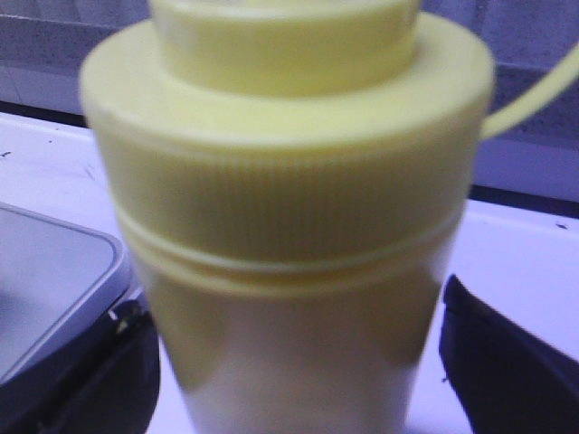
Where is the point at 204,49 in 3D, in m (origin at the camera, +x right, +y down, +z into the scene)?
(-0.015, -0.030, 0.084)

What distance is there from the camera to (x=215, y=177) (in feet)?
0.217

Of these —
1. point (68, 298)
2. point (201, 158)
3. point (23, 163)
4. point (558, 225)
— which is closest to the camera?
point (201, 158)

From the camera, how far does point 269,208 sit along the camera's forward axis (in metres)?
0.067

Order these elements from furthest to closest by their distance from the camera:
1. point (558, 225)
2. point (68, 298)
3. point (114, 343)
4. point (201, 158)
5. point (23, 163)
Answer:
point (23, 163)
point (558, 225)
point (68, 298)
point (114, 343)
point (201, 158)

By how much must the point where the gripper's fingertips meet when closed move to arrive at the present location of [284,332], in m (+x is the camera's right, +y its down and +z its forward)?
(-0.003, -0.009, -0.035)

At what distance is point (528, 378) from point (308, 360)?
0.039m

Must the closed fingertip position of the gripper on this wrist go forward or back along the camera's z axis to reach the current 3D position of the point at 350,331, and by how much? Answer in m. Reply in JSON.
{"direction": "back", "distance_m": 0.028}

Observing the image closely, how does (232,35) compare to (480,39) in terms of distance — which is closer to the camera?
(232,35)

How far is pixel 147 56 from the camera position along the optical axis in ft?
0.371

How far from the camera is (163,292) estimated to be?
8.6 centimetres

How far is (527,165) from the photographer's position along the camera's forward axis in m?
0.288

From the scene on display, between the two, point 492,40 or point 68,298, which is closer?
point 68,298

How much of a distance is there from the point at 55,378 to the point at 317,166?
0.058 m

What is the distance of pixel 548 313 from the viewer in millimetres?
239

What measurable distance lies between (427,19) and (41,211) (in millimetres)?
284

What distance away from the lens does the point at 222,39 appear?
0.082 m

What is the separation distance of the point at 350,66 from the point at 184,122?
0.112 feet

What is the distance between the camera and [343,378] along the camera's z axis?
0.097 m

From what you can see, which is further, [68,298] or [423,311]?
[68,298]

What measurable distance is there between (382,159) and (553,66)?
0.806ft

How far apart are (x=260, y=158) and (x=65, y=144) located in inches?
15.06

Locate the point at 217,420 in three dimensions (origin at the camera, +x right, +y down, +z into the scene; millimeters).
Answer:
(-17, 52, 109)

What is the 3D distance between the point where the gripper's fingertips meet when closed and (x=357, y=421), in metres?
0.027

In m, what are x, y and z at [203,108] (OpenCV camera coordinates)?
(-0.015, -0.017, 0.078)

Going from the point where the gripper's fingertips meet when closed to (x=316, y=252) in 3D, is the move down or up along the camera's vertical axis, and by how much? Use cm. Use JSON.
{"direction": "up", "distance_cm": 2.4}

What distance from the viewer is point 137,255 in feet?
0.287
